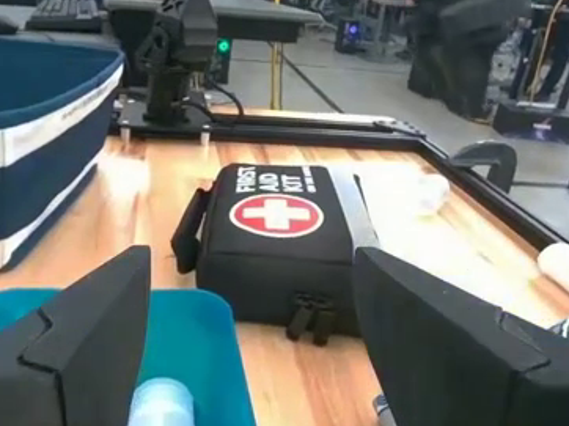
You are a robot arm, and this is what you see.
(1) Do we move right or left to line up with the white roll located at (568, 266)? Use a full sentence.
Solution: Aligning the TCP with the white roll located at (568, 266) requires a shift to the right.
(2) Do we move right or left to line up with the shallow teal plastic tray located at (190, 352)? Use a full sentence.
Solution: Aligning the TCP with the shallow teal plastic tray requires a shift to the left.
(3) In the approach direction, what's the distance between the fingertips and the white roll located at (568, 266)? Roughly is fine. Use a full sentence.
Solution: The fingertips would draw level with the white roll located at (568, 266) after a forward move of 273 millimetres.
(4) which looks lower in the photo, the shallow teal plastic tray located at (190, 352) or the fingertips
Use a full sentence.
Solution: The shallow teal plastic tray located at (190, 352) is lower in the photo.
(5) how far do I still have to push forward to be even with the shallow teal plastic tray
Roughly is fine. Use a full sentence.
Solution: Depth-wise, along the approach, the shallow teal plastic tray lies in front of the fingers by 130 millimetres.
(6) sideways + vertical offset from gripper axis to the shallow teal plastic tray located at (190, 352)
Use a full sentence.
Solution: The in-plane displacement from the gripper axis to the shallow teal plastic tray located at (190, 352) amounts to 22 millimetres left and 130 millimetres down.
